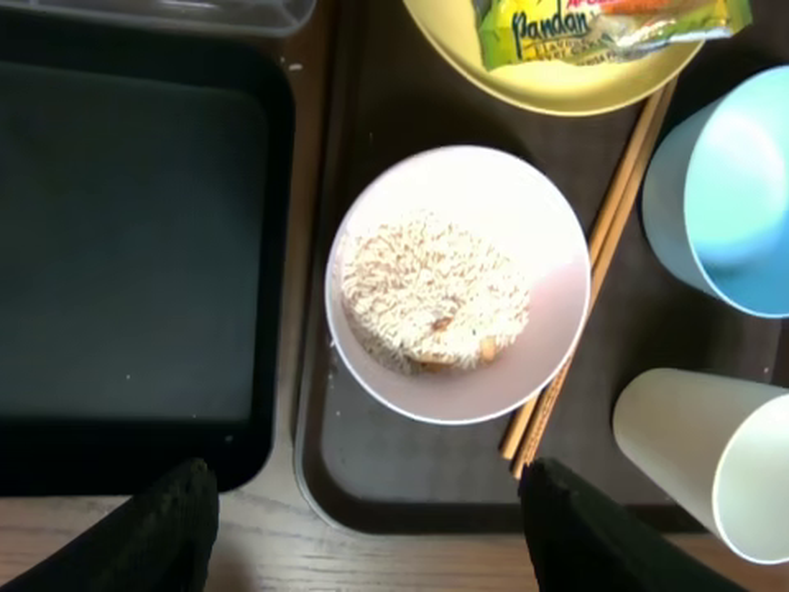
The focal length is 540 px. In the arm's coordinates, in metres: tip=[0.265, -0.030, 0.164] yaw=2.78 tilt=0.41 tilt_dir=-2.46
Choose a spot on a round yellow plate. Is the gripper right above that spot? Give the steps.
Round yellow plate: at (549, 87)
Where the gripper would land: (290, 329)
Offset right in the image ≈ 0.132 m
Offset up in the image ≈ 0.122 m
Image right, in the arm's axes = (cos(yaw), sin(yaw)) = (cos(2.78), sin(2.78)) = (-0.935, 0.354)
Image up, in the arm's axes = (-sin(yaw), cos(yaw)) = (-0.354, -0.935)
Move = offset right · image right + offset up · image up = 0.132 · (-0.935, 0.354) + 0.122 · (-0.354, -0.935) = (-0.167, -0.067) m
New position = tip + move = (0.265, -0.030) + (-0.167, -0.067) = (0.098, -0.097) m
Length of the move = √((-0.167)² + (-0.067)²) = 0.180 m
Lined up (within 0.02 m)? 0.180 ≥ 0.02, so no
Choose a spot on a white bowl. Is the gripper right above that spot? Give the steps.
White bowl: at (472, 183)
Where the gripper would land: (290, 329)
Offset right in the image ≈ 0.080 m
Offset up in the image ≈ 0.070 m
Image right, in the arm's axes = (cos(yaw), sin(yaw)) = (cos(2.78), sin(2.78)) = (-0.935, 0.354)
Image up, in the arm's axes = (-sin(yaw), cos(yaw)) = (-0.354, -0.935)
Move = offset right · image right + offset up · image up = 0.080 · (-0.935, 0.354) + 0.070 · (-0.354, -0.935) = (-0.100, -0.037) m
New position = tip + move = (0.265, -0.030) + (-0.100, -0.037) = (0.165, -0.067) m
Length of the move = √((-0.100)² + (-0.037)²) = 0.107 m
Lined up (within 0.02 m)? 0.107 ≥ 0.02, so no
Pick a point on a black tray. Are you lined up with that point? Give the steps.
Black tray: at (63, 148)
Where the gripper would land: (290, 329)
Offset right in the image ≈ -0.098 m
Offset up in the image ≈ 0.083 m
Image right, in the arm's axes = (cos(yaw), sin(yaw)) = (cos(2.78), sin(2.78)) = (-0.935, 0.354)
Image up, in the arm's axes = (-sin(yaw), cos(yaw)) = (-0.354, -0.935)
Move = offset right · image right + offset up · image up = -0.098 · (-0.935, 0.354) + 0.083 · (-0.354, -0.935) = (0.062, -0.112) m
New position = tip + move = (0.265, -0.030) + (0.062, -0.112) = (0.327, -0.142) m
Length of the move = √(0.062² + (-0.112)²) = 0.128 m
Lined up (within 0.02 m)? 0.128 ≥ 0.02, so no
